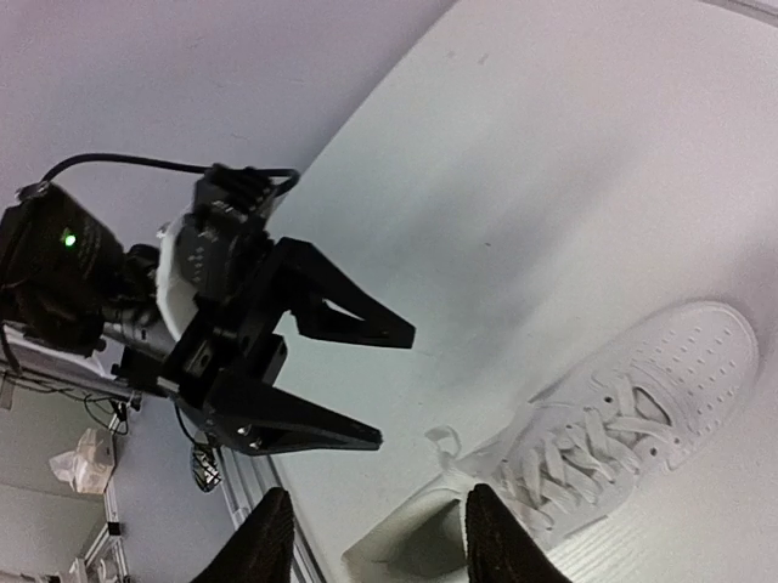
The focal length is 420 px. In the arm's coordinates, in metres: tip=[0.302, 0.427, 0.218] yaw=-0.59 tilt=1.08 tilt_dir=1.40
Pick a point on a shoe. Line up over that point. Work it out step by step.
Shoe: pixel (641, 406)
Where the gripper would land: (533, 488)
Gap right in the image ≈ 0.056 m
Gap up in the image ≈ 0.034 m
Image right, in the arm's axes = (cos(yaw), sin(yaw)) = (cos(-0.59), sin(-0.59)) = (0.831, -0.556)
Image up, in the arm's axes = (-sin(yaw), cos(yaw)) = (0.556, 0.831)
Move = gap right × image right + gap up × image up = 0.056 × (0.831, -0.556) + 0.034 × (0.556, 0.831) = (0.065, -0.003) m
New position = tip + move = (0.302, 0.427) + (0.065, -0.003) = (0.367, 0.424) m
Length of the move = √(0.065² + (-0.003)²) = 0.065 m
Already lined up (within 0.02 m)? 0.065 ≥ 0.02, so no
